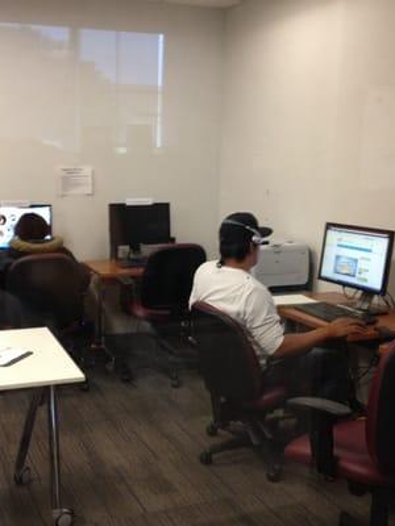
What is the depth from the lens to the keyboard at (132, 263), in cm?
466.2
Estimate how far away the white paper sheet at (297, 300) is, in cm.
355.1
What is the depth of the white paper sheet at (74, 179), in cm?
496.1
